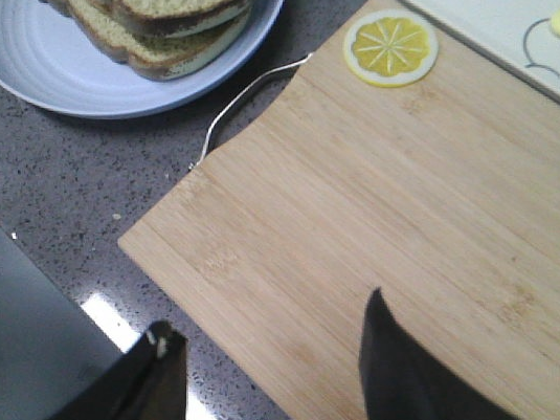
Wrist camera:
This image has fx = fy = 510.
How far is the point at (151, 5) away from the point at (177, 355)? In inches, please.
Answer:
Approximately 10.1 inches
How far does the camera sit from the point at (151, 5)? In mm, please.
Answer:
Approximately 303 millimeters
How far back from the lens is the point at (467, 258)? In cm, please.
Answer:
Approximately 28.5 centimeters
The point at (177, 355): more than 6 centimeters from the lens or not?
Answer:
Yes
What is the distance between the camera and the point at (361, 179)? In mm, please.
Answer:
Approximately 304 millimeters
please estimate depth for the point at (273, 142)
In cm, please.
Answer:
Approximately 31.5 centimeters
